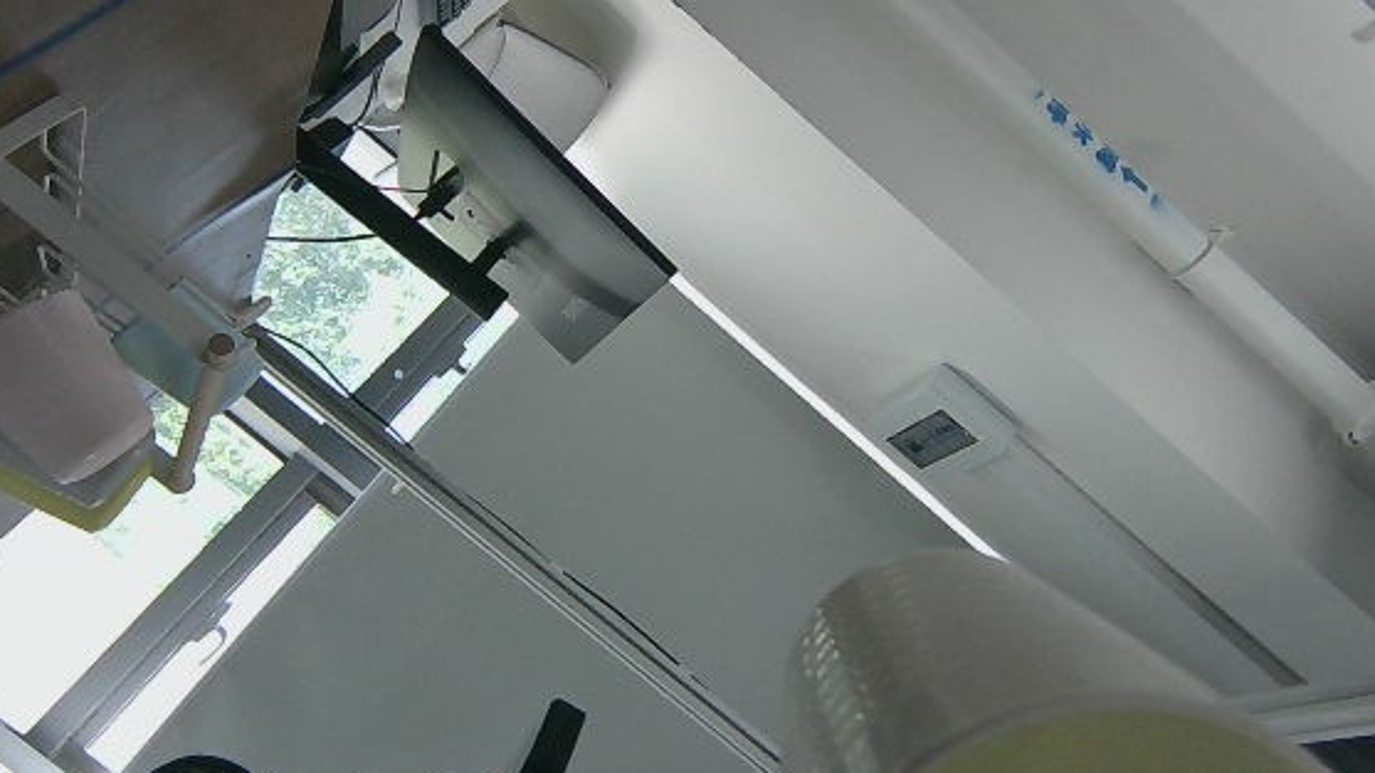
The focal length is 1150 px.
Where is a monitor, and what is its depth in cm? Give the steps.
Location: (514, 208)
Edge pixels: (405, 103), (622, 319)
Apparent span = sqrt((622 - 405)^2 + (319 - 103)^2) = 306 px
True span: about 31.3 cm
Depth = focal length * true span / apparent span = 1150 * 31.3 / 306 = 117.6 cm
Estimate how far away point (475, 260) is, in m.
1.268
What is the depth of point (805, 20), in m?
2.500
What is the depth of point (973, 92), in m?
2.560
